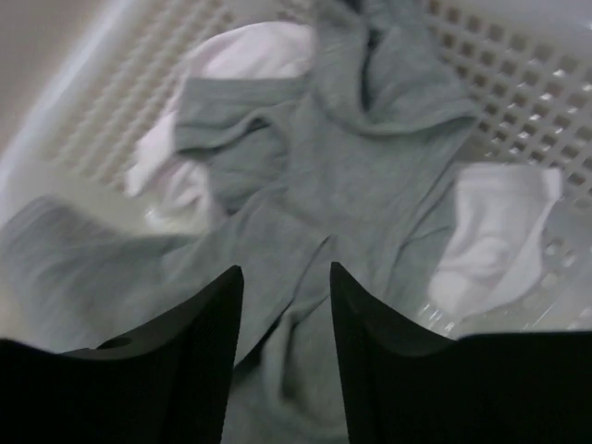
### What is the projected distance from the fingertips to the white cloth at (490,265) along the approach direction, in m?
Close to 0.030 metres.

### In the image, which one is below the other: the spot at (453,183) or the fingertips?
In the image, the fingertips are below the spot at (453,183).

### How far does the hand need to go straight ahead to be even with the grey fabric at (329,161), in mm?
89 millimetres in the pointing direction.

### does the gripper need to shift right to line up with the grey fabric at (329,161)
yep

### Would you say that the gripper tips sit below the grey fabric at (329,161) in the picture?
Yep.

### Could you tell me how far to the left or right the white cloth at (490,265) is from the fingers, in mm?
112 millimetres to the right, more or less.

